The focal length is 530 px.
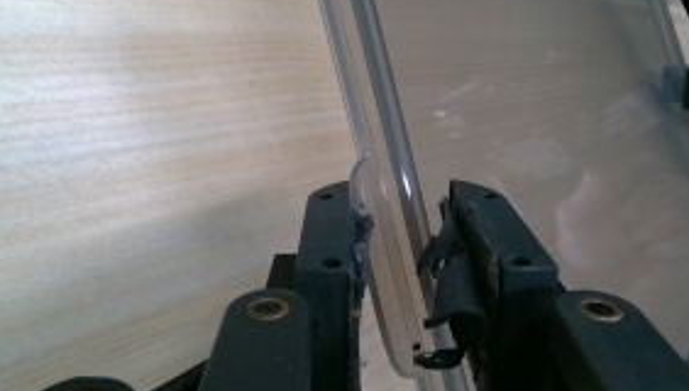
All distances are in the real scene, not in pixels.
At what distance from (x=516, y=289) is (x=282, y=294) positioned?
0.109 ft

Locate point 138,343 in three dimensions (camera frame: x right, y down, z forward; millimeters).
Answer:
(-38, 27, 98)

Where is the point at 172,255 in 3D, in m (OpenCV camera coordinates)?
(-0.034, 0.012, 0.107)

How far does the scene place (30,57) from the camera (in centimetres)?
10.3

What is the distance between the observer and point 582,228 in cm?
22.0

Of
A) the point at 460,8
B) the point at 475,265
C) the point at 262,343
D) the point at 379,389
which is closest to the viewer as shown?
the point at 262,343

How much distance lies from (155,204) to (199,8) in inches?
2.05

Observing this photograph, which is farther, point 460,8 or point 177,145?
point 460,8

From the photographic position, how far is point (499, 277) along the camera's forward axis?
75 mm

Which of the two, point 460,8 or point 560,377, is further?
point 460,8

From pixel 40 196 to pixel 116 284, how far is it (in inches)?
0.81

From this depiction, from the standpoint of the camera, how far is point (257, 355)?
0.061m

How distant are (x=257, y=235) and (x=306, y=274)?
46 millimetres

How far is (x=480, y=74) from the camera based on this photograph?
0.202m

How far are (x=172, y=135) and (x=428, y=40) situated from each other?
0.352 ft

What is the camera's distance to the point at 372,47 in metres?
0.121

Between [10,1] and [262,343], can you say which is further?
[10,1]

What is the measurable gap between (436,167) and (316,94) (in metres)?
0.046

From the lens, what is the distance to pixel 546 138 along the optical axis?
0.719ft

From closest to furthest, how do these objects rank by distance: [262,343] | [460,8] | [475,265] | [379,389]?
[262,343] → [475,265] → [379,389] → [460,8]

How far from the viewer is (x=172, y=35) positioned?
0.123 m

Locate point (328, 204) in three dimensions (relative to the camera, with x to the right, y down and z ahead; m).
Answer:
(-0.003, 0.002, 0.094)

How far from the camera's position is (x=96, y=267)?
98 millimetres
